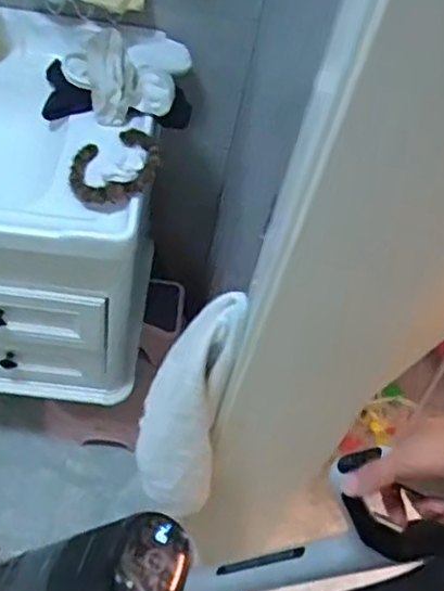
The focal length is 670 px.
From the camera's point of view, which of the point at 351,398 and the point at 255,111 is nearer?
the point at 255,111

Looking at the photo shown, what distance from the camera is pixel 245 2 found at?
3.646 feet

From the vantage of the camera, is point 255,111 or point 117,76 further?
point 255,111

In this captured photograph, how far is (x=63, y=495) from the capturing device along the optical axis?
147.6 centimetres

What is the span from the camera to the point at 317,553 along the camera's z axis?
72.9 centimetres

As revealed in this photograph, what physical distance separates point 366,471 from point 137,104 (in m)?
0.702

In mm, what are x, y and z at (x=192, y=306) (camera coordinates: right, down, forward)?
(-72, 25, 1635)

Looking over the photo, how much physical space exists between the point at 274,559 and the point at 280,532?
794 mm

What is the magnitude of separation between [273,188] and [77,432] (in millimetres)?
708

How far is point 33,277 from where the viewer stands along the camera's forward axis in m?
0.995

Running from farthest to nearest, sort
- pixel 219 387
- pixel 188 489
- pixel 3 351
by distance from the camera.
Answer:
pixel 3 351 → pixel 188 489 → pixel 219 387

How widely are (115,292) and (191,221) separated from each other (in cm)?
51.1

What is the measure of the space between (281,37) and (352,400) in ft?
2.741

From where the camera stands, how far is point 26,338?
115.5cm

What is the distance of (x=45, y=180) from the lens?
42.52 inches

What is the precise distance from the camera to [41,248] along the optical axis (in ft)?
2.999

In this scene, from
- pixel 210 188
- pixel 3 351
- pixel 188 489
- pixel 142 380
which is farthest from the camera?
pixel 142 380

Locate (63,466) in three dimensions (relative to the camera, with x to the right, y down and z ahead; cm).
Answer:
(-35.4, 38.0, 151.6)

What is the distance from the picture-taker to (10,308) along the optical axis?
107.9 centimetres

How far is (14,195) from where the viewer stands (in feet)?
3.625

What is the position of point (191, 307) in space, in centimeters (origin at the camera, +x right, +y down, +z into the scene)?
(-7.5, 2.8, 163.5)

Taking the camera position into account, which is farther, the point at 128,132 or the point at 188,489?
the point at 128,132

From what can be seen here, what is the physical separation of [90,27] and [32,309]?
49.8 centimetres
